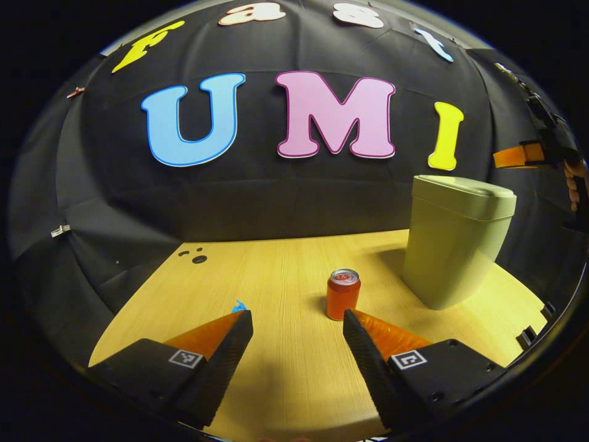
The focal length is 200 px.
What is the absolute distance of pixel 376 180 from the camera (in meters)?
0.576

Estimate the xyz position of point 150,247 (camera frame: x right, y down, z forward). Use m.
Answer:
(-0.555, 0.111, 0.599)

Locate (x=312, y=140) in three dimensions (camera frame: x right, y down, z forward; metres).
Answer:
(0.051, -0.261, 0.514)

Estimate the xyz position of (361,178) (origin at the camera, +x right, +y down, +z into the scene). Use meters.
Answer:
(0.208, -0.152, 0.573)

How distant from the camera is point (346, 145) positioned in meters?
0.521

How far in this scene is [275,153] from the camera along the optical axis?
53.3cm

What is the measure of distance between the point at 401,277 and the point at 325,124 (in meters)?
0.517

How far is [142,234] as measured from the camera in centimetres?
57.4

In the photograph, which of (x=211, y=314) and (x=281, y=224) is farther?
(x=281, y=224)

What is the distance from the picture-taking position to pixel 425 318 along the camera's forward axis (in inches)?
11.60

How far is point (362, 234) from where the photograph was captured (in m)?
0.702

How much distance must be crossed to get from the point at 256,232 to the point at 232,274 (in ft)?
0.677

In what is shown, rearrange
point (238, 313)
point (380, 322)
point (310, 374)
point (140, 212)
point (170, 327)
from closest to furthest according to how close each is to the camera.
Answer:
point (380, 322)
point (238, 313)
point (310, 374)
point (170, 327)
point (140, 212)

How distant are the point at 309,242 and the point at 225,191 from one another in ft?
1.117

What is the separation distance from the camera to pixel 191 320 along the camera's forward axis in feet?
1.069

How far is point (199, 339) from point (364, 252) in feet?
1.867

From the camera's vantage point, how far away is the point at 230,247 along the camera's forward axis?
65.8 cm

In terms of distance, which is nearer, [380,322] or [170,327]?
[380,322]

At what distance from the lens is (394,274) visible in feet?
1.529

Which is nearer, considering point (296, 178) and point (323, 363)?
point (323, 363)

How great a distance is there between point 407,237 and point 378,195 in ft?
0.744

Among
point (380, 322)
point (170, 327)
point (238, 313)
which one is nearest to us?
point (380, 322)

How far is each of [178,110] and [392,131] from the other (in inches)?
25.81
